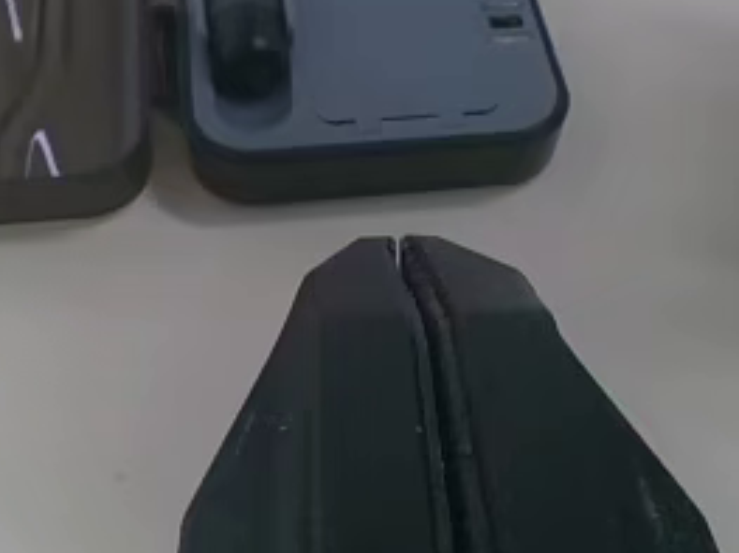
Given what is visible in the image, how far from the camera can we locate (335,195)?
0.756ft

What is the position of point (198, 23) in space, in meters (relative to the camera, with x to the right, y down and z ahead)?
(-0.036, -0.054, 0.231)

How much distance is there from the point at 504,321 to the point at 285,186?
15.3 cm

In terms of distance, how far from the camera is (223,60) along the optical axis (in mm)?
223

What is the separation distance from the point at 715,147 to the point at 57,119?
0.461 ft

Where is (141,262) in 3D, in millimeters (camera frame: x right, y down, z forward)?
(-45, -3, 221)

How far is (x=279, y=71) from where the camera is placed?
0.739 feet

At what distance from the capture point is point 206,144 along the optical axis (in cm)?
22.0

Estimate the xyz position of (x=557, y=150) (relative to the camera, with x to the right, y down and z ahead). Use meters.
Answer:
(0.040, -0.028, 0.241)

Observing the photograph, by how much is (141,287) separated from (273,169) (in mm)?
35

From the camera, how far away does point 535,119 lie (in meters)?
0.23

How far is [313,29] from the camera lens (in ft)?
0.77

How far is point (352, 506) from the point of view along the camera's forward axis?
64 millimetres

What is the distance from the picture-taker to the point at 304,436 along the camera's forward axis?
0.07 meters

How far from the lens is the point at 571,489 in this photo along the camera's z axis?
0.07 meters
